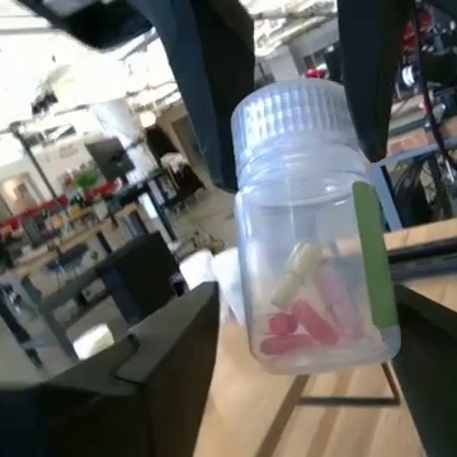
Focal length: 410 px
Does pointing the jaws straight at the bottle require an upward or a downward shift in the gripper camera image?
up
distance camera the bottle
approx. 9.0 cm
